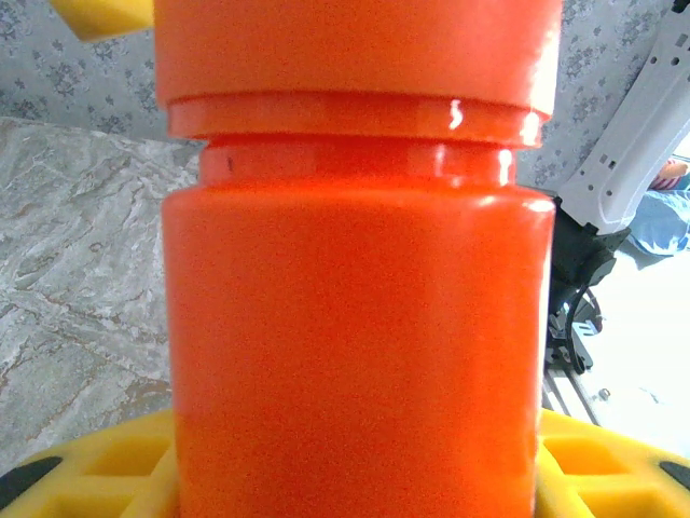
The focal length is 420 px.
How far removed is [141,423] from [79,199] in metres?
0.49

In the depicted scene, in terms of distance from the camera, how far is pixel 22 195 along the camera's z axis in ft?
1.49

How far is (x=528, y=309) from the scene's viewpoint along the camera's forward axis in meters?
0.05

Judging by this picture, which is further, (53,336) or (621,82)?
(621,82)

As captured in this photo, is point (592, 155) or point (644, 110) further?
point (592, 155)

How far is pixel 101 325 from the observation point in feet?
1.20

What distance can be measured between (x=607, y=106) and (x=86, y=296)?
0.81 m

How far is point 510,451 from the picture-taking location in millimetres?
54

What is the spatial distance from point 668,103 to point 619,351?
30.9 cm

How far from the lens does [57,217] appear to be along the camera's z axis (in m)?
0.45

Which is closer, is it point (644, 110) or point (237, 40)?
point (237, 40)

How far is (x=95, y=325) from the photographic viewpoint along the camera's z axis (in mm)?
365

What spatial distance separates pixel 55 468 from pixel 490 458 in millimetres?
61

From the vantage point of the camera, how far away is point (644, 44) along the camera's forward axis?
0.65m

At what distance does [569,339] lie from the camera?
1.567ft

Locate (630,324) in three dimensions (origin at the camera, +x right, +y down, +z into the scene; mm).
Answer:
(378, 87, 566)

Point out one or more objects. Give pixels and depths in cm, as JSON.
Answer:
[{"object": "orange-red plastic cylindrical bottle", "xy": [356, 325], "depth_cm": 4.7}]

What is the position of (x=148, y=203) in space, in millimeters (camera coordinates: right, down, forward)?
(-239, -67, 499)
